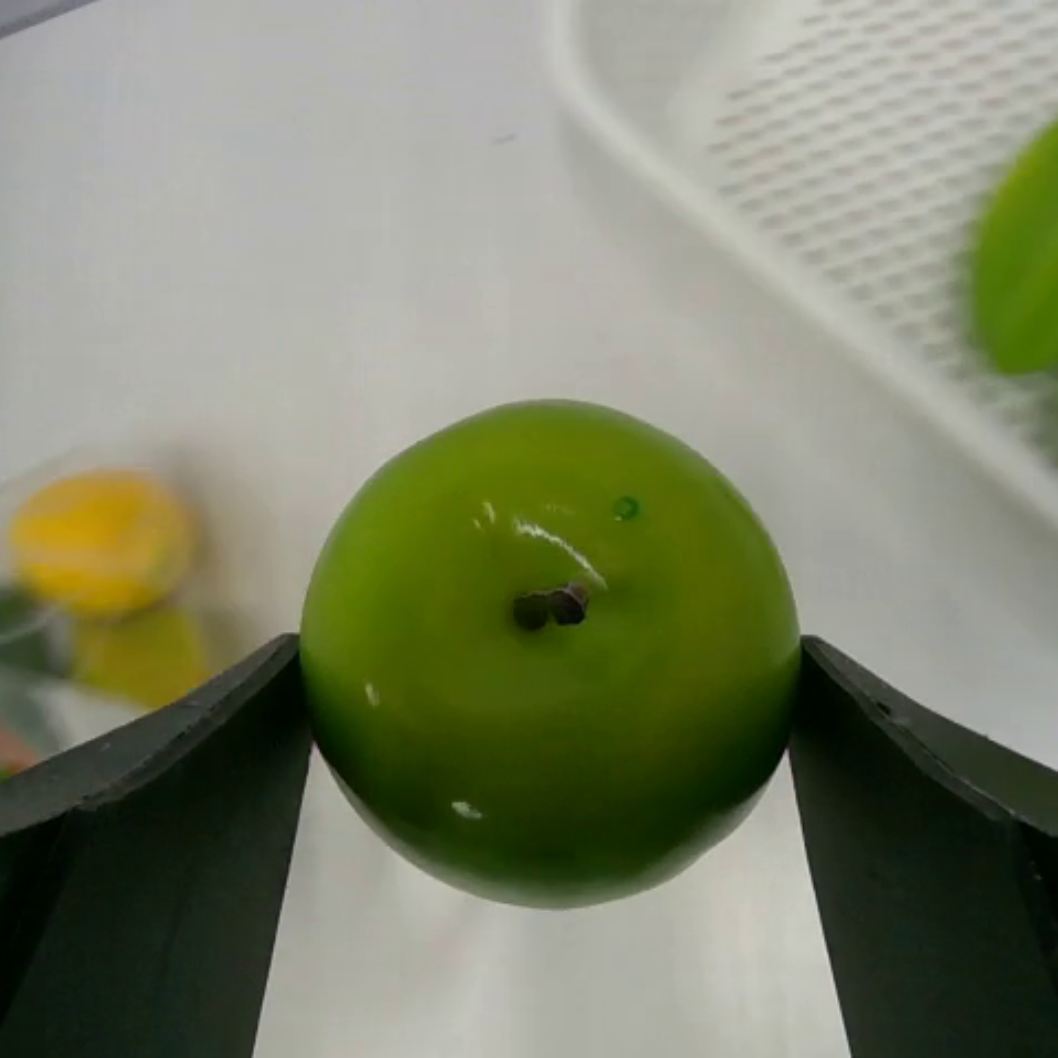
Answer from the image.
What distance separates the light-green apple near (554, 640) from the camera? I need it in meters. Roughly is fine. 0.11 m.
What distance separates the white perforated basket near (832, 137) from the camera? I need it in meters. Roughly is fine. 0.34 m.
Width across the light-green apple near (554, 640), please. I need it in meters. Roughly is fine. 0.07 m.
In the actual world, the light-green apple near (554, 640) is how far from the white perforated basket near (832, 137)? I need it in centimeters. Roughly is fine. 31 cm.
